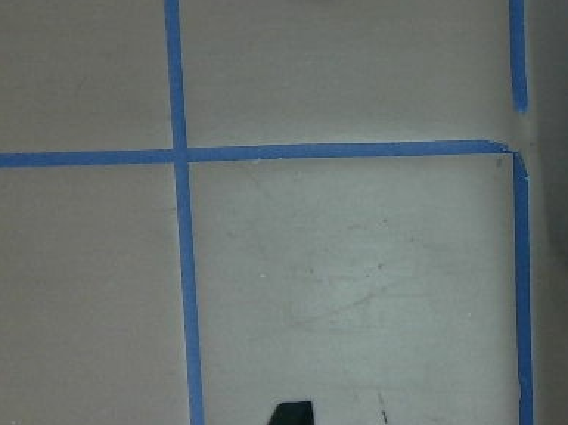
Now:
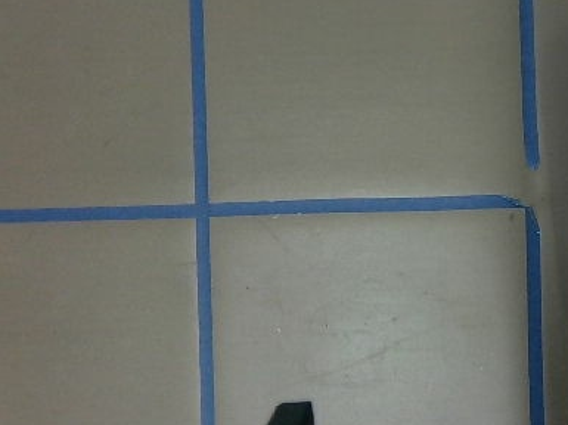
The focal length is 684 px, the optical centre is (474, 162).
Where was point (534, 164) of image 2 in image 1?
[522, 107]
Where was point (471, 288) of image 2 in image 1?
[458, 234]
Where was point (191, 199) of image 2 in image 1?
[168, 144]
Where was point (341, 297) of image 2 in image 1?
[325, 243]
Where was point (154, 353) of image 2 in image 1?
[137, 300]
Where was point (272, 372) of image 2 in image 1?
[257, 319]
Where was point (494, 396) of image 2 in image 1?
[482, 341]
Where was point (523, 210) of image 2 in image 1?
[510, 155]
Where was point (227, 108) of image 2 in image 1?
[203, 49]
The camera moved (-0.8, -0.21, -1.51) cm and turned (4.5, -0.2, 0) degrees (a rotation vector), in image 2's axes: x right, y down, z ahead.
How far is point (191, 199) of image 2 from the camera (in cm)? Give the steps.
Same point in image 1: (168, 144)
Lens distortion: small
With the camera's turn undone = (168, 144) rotated by (-4.5, 0.2, 0) degrees = (171, 198)
Parallax in x = 171 - 191 = -20 px
Pixels from centre = 171 - 474 = -303 px
Depth = (focal length * move right - pixels from centre * move ahead) / parallax = (684 * (-0.8) - (-303) * (-1.51)) / (-20) = (-547.2 - 457.53) / (-20) = -1004.73 / (-20) = 50.2 cm
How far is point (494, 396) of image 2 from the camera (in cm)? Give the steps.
Same point in image 1: (482, 341)
Lens distortion: small
With the camera's turn undone = (482, 341) rotated by (-4.5, 0.2, 0) degrees = (485, 400)
Parallax in x = 485 - 494 = -9 px, too small to triangulate
Depth ~ 49.5 cm
